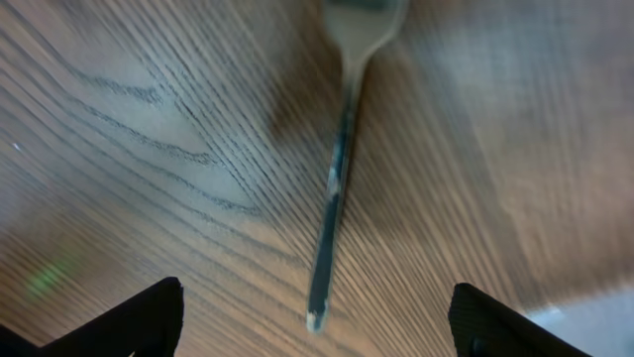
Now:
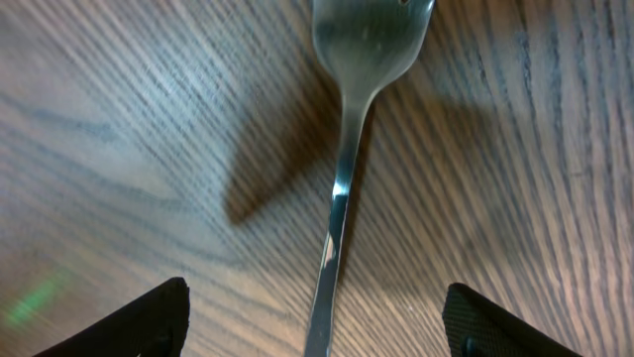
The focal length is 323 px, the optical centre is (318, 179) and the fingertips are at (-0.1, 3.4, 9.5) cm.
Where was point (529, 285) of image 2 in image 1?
[487, 213]
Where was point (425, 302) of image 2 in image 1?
[410, 237]
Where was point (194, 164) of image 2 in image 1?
[224, 120]
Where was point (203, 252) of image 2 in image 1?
[225, 201]
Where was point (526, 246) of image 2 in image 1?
[482, 180]
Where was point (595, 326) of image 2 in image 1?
[539, 246]
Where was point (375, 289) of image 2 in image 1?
[369, 226]
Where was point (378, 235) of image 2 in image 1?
[370, 176]
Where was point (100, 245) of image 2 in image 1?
[134, 200]
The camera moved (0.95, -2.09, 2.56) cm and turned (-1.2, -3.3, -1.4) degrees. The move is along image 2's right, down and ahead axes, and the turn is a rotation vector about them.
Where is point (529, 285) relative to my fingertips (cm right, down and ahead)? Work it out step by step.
Same point in image 1: (487, 213)
Lens distortion: small
Without the rotation = (487, 213) rotated by (1.2, 3.3, 1.4) degrees = (510, 212)
Disparity in y = 212 - 285 = -73 px
Pixels from centre = 212 - 179 = 33 px
Depth = (focal length * move down - pixels from centre * move ahead) / disparity = (323 * (-2.09) - 33 * 2.56) / (-73) = (-675.07 - 84.48) / (-73) = -759.55 / (-73) = 10.4 cm
Right of the camera = (x - centre x) * depth / focal length = (529 - 318) * 10.4 / 323 = 6.8 cm
Down from the camera = (y - centre y) * depth / focal length = (285 - 179) * 10.4 / 323 = 3.4 cm
Offset = (right, down, depth) - fingertips = (6.8, 3.4, 10.4) - (-0.1, 3.4, 9.5) = (6.9, 0.0, 0.9) cm
Between the fingers? no
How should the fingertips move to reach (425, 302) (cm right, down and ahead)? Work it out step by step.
Same point in image 1: (410, 237)
Lens distortion: small
Without the rotation = (410, 237) rotated by (1.2, 3.3, 1.4) degrees = (429, 234)
Disparity in y = 234 - 302 = -68 px
Pixels from centre = 234 - 179 = 55 px
Depth = (focal length * move down - pixels from centre * move ahead) / disparity = (323 * (-2.09) - 55 * 2.56) / (-68) = (-675.07 - 140.8) / (-68) = -815.87 / (-68) = 12.0 cm
Right of the camera = (x - centre x) * depth / focal length = (425 - 318) * 12.0 / 323 = 4.0 cm
Down from the camera = (y - centre y) * depth / focal length = (302 - 179) * 12.0 / 323 = 4.6 cm
Offset = (right, down, depth) - fingertips = (4.0, 4.6, 12.0) - (-0.1, 3.4, 9.5) = (4.1, 1.2, 2.5) cm
Between the fingers? no
